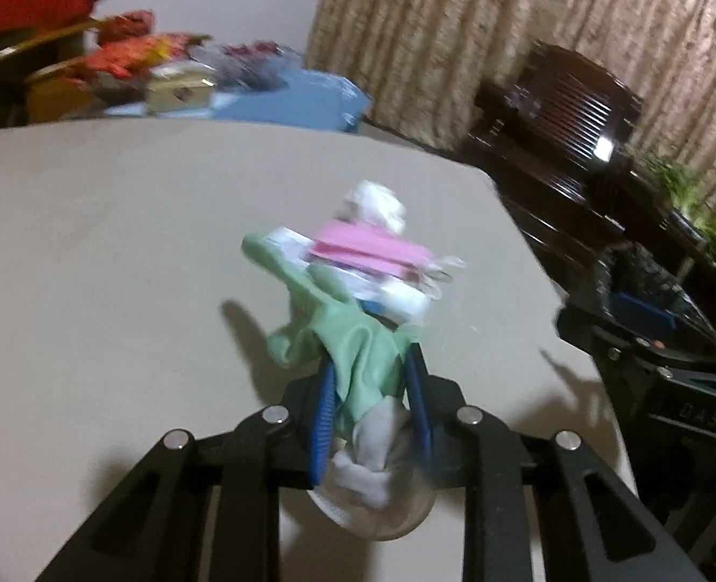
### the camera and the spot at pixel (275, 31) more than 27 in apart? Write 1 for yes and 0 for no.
1

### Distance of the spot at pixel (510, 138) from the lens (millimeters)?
~1496 mm

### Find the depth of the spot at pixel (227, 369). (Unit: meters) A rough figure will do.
~0.18 m

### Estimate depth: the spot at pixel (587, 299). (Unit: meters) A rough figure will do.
~0.29 m

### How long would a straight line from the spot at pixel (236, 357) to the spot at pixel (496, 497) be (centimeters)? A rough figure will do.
~17 cm

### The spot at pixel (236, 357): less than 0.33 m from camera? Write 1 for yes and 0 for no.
1

